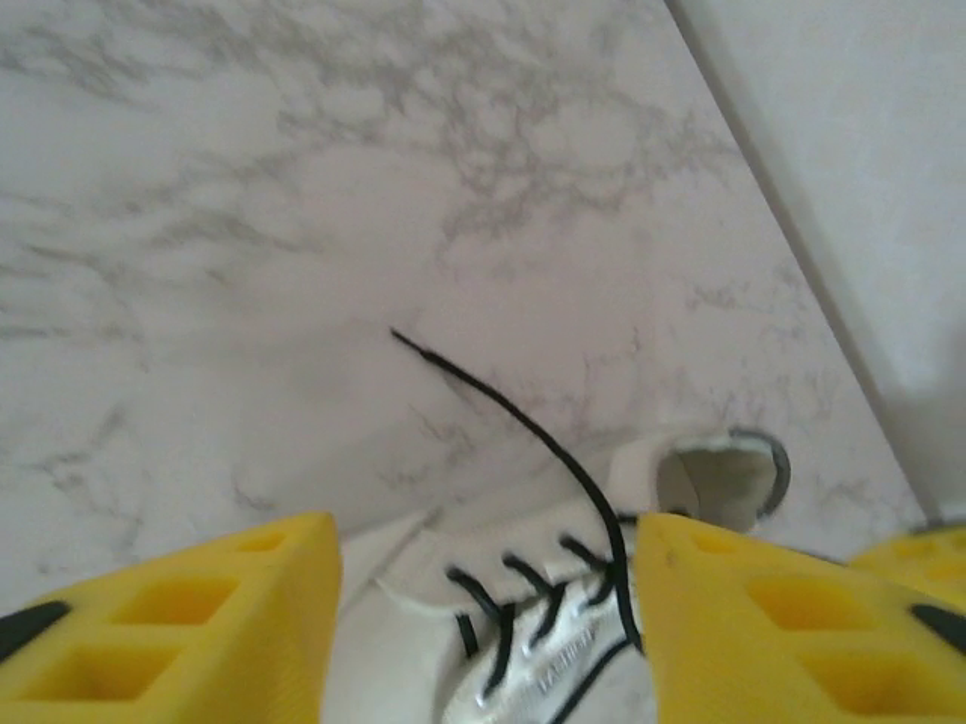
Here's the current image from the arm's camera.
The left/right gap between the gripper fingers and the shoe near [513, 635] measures 0.008 m to the right.
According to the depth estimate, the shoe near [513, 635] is 0.175 m from the camera.
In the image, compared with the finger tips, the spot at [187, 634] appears lower.
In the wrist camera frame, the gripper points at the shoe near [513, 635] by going down.
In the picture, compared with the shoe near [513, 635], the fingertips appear higher.
